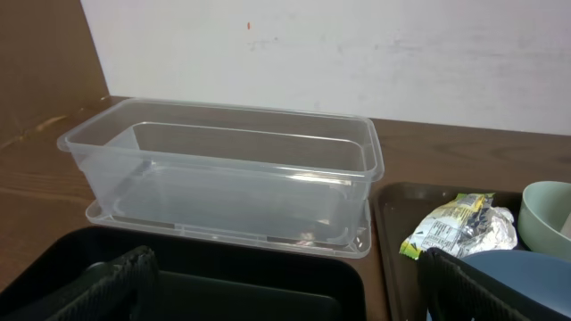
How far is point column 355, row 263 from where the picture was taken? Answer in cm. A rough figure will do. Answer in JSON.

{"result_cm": 29}

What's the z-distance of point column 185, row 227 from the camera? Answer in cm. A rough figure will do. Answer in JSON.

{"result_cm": 33}

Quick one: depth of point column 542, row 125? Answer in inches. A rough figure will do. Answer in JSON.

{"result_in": 22}

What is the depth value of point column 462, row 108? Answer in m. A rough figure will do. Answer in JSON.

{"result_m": 0.57}

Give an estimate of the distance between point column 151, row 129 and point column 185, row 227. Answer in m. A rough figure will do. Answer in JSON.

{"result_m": 0.17}

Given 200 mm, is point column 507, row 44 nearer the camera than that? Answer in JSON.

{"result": false}

